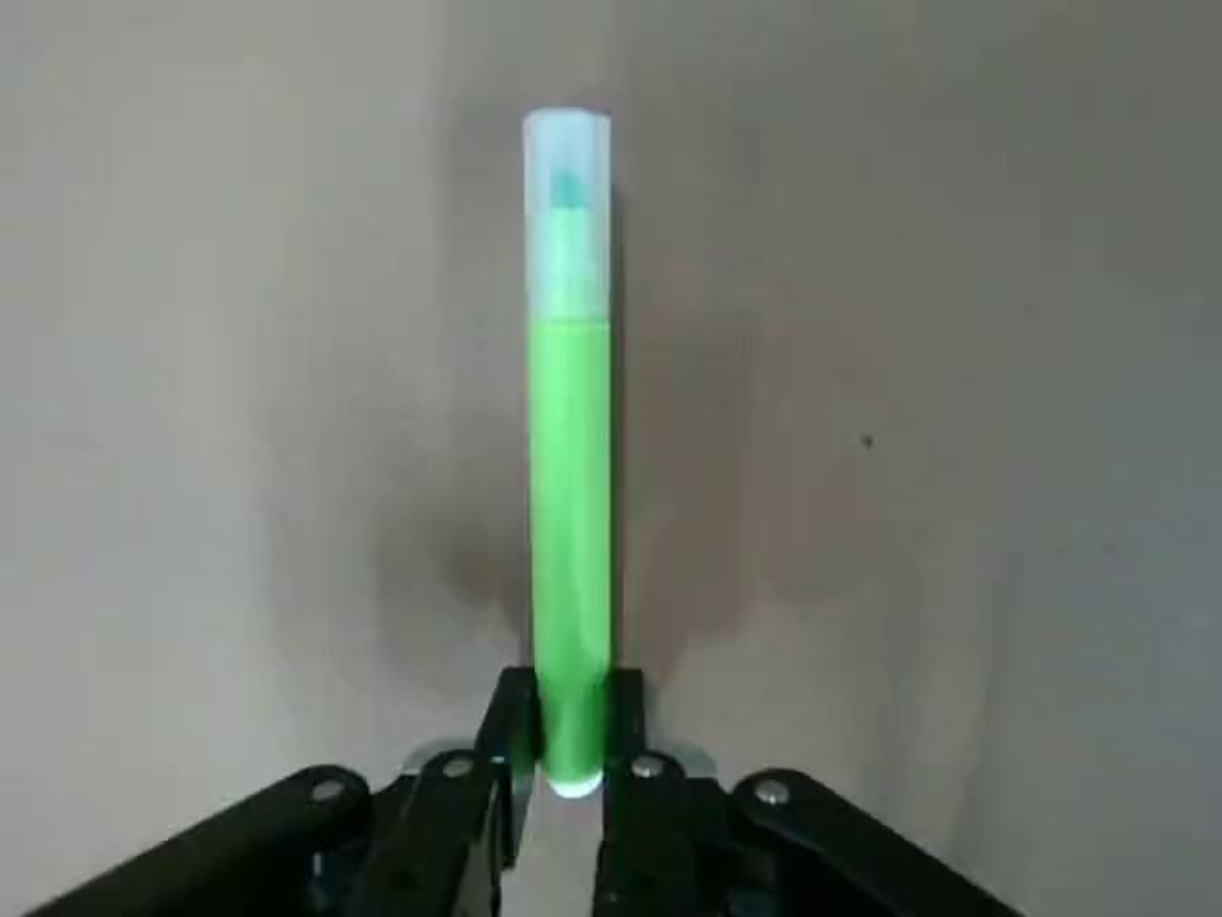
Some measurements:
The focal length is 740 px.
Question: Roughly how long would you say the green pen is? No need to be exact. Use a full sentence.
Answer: The estimated length of the green pen is 12 centimeters.

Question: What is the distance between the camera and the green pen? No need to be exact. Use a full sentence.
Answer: The green pen has a depth from the camera of 13 centimeters.

